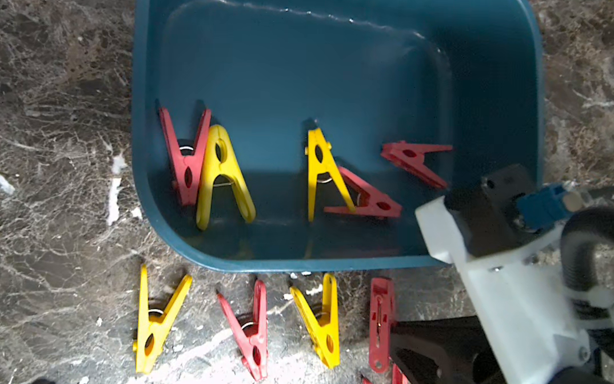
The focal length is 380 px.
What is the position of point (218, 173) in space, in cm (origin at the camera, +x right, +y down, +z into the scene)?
(-5.4, -1.1, 22.3)

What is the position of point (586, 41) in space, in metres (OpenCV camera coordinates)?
(0.248, -0.129, 0.393)

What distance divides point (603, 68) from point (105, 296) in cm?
46.1

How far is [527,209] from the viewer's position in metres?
0.19

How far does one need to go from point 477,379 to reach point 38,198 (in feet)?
0.81

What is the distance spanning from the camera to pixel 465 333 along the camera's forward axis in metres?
0.23

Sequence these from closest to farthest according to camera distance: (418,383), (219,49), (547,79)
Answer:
(219,49) < (418,383) < (547,79)

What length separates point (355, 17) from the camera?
0.28m

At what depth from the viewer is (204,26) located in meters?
0.23

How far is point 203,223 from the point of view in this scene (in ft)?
0.72

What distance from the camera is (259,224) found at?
0.25 m

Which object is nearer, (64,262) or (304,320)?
(64,262)

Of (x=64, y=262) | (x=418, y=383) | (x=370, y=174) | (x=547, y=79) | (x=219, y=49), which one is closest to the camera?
(x=64, y=262)

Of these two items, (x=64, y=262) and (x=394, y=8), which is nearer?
(x=64, y=262)

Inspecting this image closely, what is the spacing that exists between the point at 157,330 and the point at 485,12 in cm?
27.9

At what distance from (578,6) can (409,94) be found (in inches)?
8.23

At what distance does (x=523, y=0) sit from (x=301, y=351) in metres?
0.25

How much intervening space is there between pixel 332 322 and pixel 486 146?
15.8cm

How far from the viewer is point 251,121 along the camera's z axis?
246mm

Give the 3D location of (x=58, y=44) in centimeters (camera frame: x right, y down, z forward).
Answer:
(-14.2, -7.9, 19.6)

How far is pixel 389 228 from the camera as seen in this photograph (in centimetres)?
28.1

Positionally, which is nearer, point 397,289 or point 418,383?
point 418,383

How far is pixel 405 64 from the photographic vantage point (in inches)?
11.81
